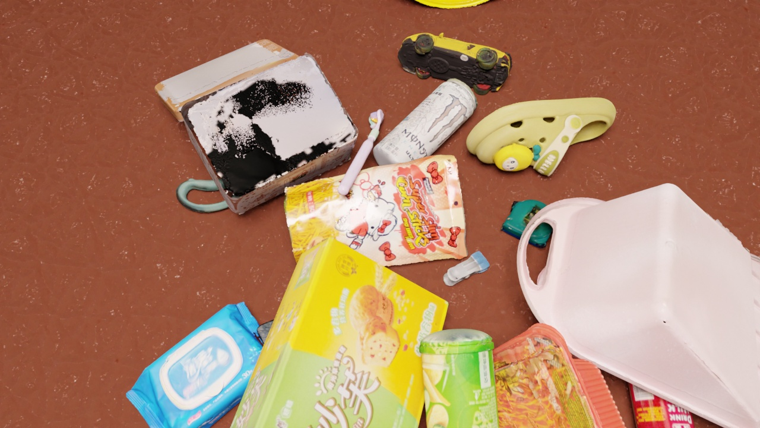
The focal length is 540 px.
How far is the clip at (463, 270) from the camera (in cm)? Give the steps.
Endpoints: (445, 283), (485, 258)
Physical size: about 5.7 cm
Size in the image = sqrt((485 - 445)^2 + (283 - 258)^2) = 47 px
Depth = focal length * physical size / size in the image = 540 * 5.7 / 47 = 65.5 cm
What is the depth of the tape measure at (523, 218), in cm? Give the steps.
Endpoints: (510, 212), (552, 231)
Physical size: about 5.6 cm
Size in the image = sqrt((552 - 510)^2 + (231 - 212)^2) = 46 px
Depth = focal length * physical size / size in the image = 540 * 5.6 / 46 = 65.7 cm
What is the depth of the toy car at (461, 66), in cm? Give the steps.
Endpoints: (400, 47), (508, 76)
Physical size: about 15.2 cm
Size in the image = sqrt((508 - 400)^2 + (76 - 47)^2) = 112 px
Depth = focal length * physical size / size in the image = 540 * 15.2 / 112 = 73.3 cm
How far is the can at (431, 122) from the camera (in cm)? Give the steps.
Endpoints: (378, 165), (465, 83)
Physical size: about 15.4 cm
Size in the image = sqrt((465 - 378)^2 + (165 - 83)^2) = 120 px
Depth = focal length * physical size / size in the image = 540 * 15.4 / 120 = 69.3 cm
